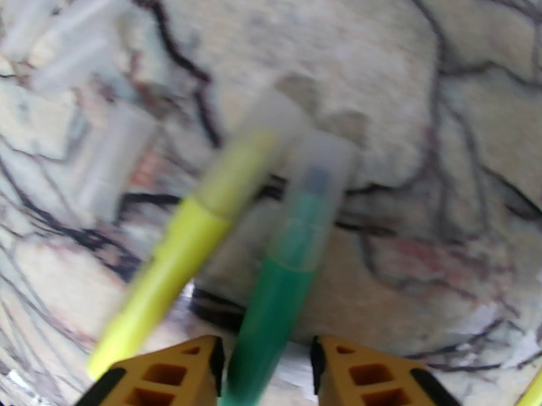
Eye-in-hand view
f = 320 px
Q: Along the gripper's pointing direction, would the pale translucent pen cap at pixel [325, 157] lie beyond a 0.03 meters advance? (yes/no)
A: no
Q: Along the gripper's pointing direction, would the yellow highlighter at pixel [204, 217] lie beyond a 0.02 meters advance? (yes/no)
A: no
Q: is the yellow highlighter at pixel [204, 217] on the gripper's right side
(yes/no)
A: no
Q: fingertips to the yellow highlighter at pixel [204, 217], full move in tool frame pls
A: Left by 0.019 meters, up by 0.037 meters, forward by 0.008 meters.
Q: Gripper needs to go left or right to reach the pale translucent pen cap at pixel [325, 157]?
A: Right.
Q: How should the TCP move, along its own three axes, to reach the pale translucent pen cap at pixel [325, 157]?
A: Right by 0.013 meters, up by 0.049 meters, forward by 0.019 meters.
